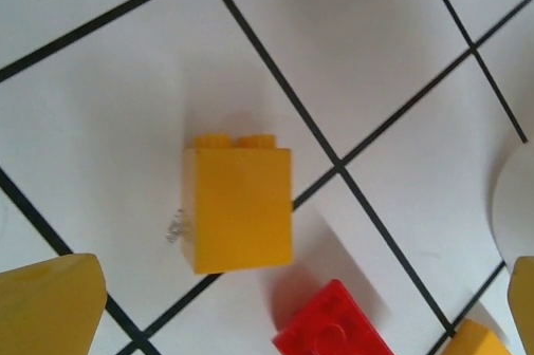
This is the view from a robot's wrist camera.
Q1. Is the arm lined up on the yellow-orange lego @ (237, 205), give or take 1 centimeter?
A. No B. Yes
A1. A. No

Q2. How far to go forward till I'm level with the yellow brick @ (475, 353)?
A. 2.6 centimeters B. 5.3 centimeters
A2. B. 5.3 centimeters

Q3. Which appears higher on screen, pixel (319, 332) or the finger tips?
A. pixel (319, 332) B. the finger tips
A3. B. the finger tips

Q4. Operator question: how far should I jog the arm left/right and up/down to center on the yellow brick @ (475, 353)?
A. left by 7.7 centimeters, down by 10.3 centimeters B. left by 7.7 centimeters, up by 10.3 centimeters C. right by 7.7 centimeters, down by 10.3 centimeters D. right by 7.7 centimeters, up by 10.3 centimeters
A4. C. right by 7.7 centimeters, down by 10.3 centimeters

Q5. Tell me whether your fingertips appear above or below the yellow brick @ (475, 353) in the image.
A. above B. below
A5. A. above

